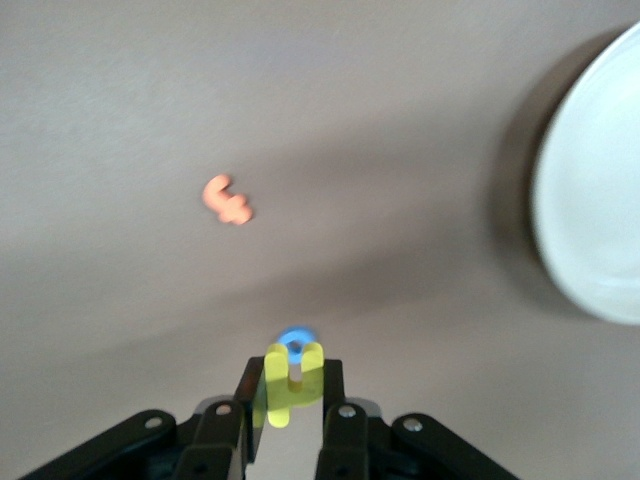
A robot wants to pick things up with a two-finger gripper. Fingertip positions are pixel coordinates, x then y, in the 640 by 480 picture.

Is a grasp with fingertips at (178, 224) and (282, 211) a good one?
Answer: No

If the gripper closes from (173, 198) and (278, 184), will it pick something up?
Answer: Yes

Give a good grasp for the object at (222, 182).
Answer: [[204, 219], [254, 180]]

